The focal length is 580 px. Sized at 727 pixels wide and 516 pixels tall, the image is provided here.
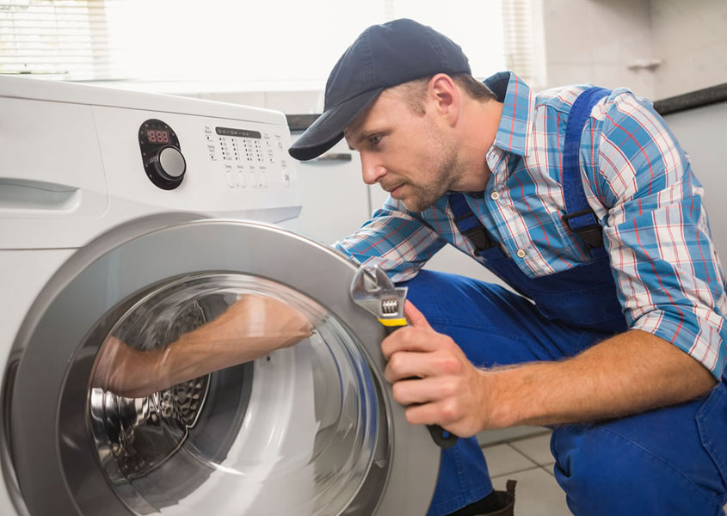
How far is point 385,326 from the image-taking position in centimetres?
56

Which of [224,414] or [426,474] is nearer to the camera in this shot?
[426,474]

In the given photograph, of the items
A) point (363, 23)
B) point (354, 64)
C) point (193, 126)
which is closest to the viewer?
point (193, 126)

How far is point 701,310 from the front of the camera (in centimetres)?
69

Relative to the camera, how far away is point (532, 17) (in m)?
2.20

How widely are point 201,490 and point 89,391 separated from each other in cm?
20

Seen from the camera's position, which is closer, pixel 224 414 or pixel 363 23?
pixel 224 414

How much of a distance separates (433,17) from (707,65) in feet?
3.22

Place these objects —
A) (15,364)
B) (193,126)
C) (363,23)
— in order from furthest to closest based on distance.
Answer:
1. (363,23)
2. (193,126)
3. (15,364)

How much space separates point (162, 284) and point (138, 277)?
27mm

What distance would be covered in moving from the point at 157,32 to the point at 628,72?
173 centimetres

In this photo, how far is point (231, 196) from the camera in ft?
2.41

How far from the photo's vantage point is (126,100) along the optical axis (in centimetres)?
66

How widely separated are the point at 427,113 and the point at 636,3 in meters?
1.79

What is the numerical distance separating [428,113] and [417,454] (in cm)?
55

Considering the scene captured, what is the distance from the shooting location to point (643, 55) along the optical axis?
7.39ft

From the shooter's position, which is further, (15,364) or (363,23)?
(363,23)

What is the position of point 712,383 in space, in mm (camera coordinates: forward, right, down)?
(719, 434, 156)

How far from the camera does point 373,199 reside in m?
1.50

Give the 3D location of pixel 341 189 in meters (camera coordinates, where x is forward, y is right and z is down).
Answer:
(1.47, -0.06, -0.17)

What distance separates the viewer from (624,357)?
2.25 ft

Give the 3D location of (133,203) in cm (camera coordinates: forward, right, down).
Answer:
(63, -25, -6)

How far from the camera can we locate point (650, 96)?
2254 millimetres
